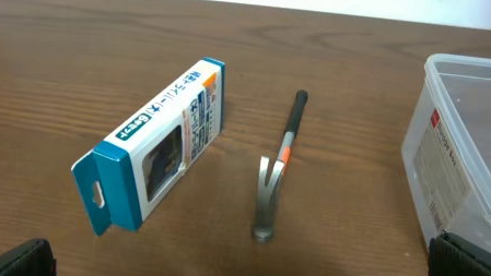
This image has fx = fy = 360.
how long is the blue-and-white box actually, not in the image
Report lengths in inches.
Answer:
6 inches
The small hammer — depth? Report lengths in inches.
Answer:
9 inches
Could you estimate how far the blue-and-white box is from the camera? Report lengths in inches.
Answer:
10 inches
